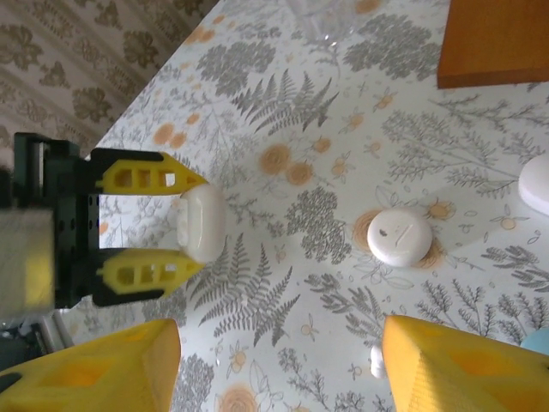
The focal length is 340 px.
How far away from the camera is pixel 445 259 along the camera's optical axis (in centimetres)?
25.9

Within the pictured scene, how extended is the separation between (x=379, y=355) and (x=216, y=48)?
0.506 metres

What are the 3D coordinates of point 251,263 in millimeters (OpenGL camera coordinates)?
(-25, -58, -336)

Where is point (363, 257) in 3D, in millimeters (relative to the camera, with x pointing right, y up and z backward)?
(74, -45, -288)

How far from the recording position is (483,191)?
26.7 centimetres

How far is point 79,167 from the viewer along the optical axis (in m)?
0.177

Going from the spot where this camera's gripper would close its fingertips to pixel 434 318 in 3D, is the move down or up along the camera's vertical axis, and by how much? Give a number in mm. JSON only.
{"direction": "down", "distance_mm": 48}

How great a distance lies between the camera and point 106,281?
18.3 cm

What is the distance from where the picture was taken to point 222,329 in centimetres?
31.9

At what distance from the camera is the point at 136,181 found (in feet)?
0.631

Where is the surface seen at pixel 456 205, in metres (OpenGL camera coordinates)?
(0.147, 0.000, -0.272)

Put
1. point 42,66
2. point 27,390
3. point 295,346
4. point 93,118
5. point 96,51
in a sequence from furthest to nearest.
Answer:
point 93,118 → point 96,51 → point 42,66 → point 295,346 → point 27,390

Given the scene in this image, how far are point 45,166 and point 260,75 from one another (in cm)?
34.4

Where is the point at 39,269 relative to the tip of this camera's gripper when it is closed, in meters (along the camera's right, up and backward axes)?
(-0.088, 0.012, -0.028)

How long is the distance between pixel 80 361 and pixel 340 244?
9.96 inches

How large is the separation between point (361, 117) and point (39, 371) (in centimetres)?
34.4

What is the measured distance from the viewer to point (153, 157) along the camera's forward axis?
0.196 m

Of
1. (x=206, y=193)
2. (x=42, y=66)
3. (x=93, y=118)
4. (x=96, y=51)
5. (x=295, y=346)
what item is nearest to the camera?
(x=206, y=193)

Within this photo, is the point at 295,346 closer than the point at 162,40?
Yes

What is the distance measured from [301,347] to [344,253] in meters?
0.087

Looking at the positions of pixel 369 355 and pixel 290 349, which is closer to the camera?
pixel 369 355

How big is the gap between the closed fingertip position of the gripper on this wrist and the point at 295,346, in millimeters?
206

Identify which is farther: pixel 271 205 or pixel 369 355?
pixel 271 205

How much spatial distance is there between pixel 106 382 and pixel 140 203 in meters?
0.429

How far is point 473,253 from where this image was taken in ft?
0.825

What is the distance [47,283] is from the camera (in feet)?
0.403

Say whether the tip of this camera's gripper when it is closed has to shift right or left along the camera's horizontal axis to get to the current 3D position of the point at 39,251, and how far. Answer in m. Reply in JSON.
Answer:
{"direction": "left", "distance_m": 0.088}
